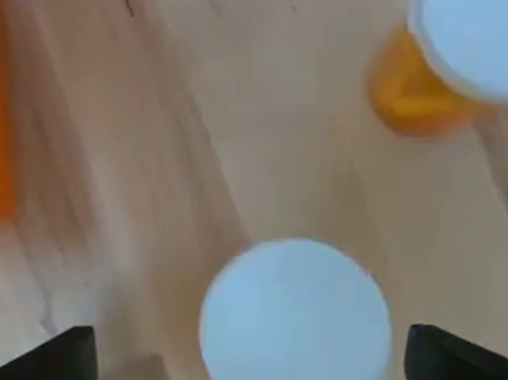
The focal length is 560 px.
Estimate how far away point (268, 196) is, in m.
0.197
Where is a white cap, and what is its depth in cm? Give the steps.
Location: (298, 334)
Opposite edges: (199, 333), (391, 333)
Size in pixels = 391 - 199 = 192 px
Actual size: about 4.5 cm
Distance = focal length * actual size / size in pixels = 560 * 4.5 / 192 = 13.1 cm
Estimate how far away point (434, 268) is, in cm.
19.4
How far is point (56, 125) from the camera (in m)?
0.201
